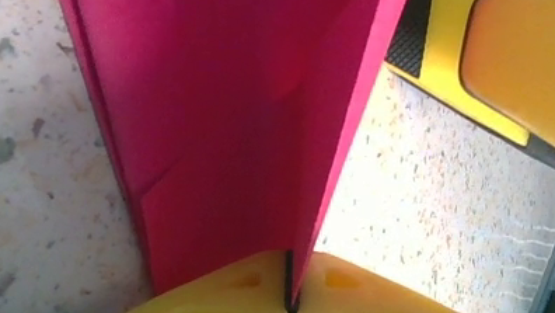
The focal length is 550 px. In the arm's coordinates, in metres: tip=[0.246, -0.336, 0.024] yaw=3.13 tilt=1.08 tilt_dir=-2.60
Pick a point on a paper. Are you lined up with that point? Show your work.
Paper: pixel (191, 11)
Where the gripper would land if lowered straight down: (231, 268)
Error right in the picture ≈ -0.019 m
Error up in the picture ≈ 0.045 m
Picture right, in the arm's axes = (cos(yaw), sin(yaw)) = (cos(3.13), sin(3.13)) = (-1.000, 0.012)
Picture up, in the arm's axes = (-sin(yaw), cos(yaw)) = (-0.012, -1.000)
Move = error right · picture right + error up · picture up = -0.019 · (-1.000, 0.012) + 0.045 · (-0.012, -1.000) = (0.018, -0.045) m
New position = tip + move = (0.246, -0.336) + (0.018, -0.045) = (0.264, -0.381) m
Distance to move = √(0.018² + (-0.045)²) = 0.048 m
Lined up (within 0.02 m)? 0.048 ≥ 0.02, so no
